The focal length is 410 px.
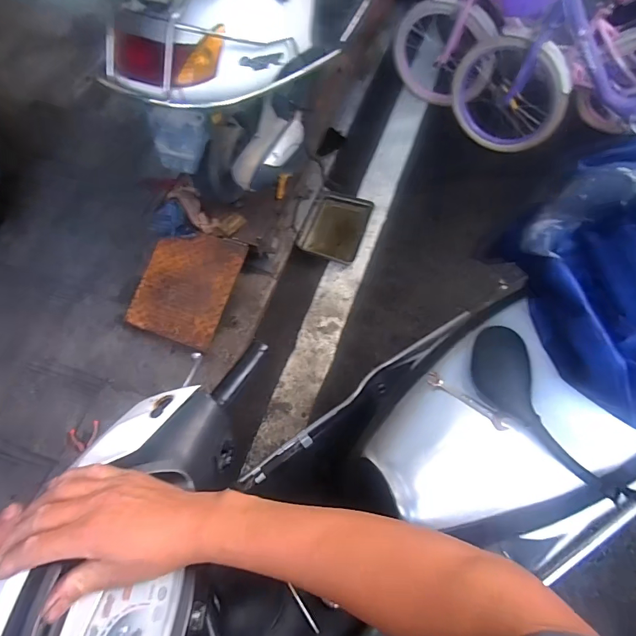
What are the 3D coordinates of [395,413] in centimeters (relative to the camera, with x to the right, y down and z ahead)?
(14.0, 17.2, 73.4)

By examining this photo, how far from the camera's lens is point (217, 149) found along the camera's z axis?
140.7 cm

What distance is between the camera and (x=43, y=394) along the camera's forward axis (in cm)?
148.2

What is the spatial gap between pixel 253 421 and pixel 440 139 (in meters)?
1.66

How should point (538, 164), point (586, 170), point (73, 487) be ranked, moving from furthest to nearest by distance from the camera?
point (538, 164) > point (586, 170) > point (73, 487)

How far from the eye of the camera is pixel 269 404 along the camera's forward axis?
57.60 inches

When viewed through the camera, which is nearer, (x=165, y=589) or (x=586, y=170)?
(x=165, y=589)

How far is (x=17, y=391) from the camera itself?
1511 mm

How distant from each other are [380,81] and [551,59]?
0.99 meters

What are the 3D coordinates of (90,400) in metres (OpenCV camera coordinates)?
(-0.823, 0.298, 1.482)

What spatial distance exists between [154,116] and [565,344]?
1.20m

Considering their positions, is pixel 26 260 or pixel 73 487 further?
pixel 26 260

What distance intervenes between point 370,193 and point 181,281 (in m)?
0.93

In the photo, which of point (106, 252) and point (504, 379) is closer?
point (504, 379)

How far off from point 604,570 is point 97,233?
2.05 meters

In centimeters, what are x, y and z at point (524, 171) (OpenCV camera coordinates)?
(99.0, -70.4, 196.3)

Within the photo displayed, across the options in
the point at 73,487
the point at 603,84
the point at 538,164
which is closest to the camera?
the point at 73,487

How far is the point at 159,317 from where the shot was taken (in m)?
1.52

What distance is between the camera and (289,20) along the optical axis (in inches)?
45.97

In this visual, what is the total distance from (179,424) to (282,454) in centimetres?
68.8

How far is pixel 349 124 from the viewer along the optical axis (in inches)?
80.69

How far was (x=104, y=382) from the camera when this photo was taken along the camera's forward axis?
4.942 feet

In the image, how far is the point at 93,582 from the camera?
0.32 m
